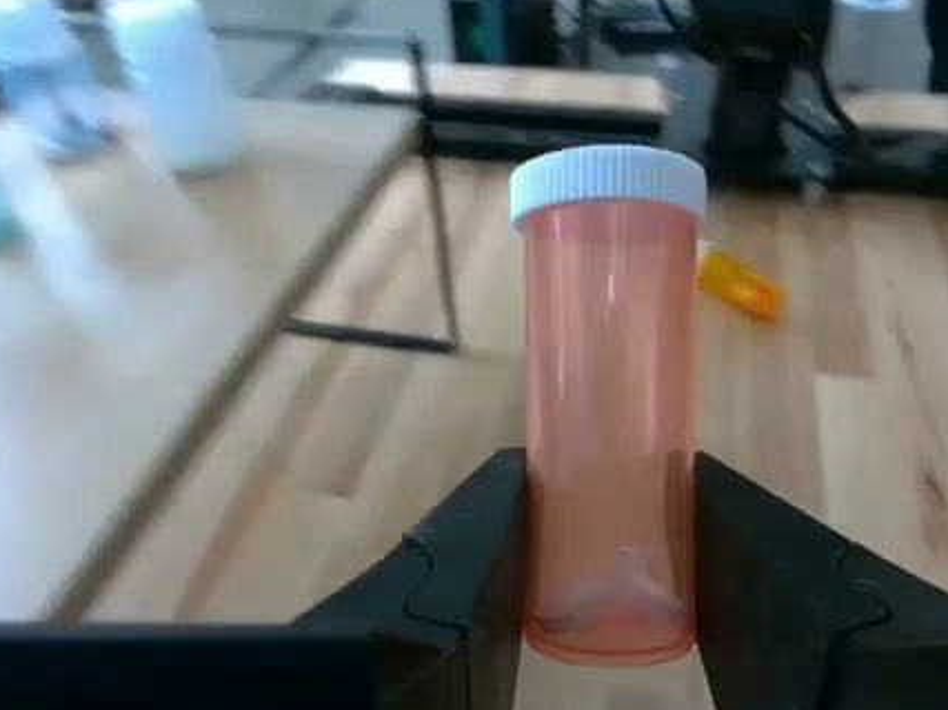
Q1. To bring the cap at column 14, row 25 over to the pink medicine bottle at column 604, row 200, does the robot need to move it down or up in the image?
A1. Down

Q2. To bring the white bottle at column 156, row 25 to the pink medicine bottle at column 604, row 200, should the robot move it toward the left or the right side of the image?
A2. Right

Q3. Which horizontal direction does the pink medicine bottle at column 604, row 200 take toward the cap at column 14, row 25 in this image, right or left?
A3. Left

Q4. Moving the white bottle at column 156, row 25 toward the pink medicine bottle at column 604, row 200: up or down, as seen in the picture?
A4. Down

Q5. Against the cap at column 14, row 25, is the pink medicine bottle at column 604, row 200 nearer to or farther from the camera? Reply closer or farther.
A5. Closer

